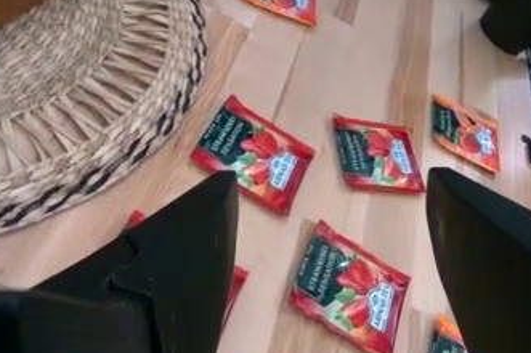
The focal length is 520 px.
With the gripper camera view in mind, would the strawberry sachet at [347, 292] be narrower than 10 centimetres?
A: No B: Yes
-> B
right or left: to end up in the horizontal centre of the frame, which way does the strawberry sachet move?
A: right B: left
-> B
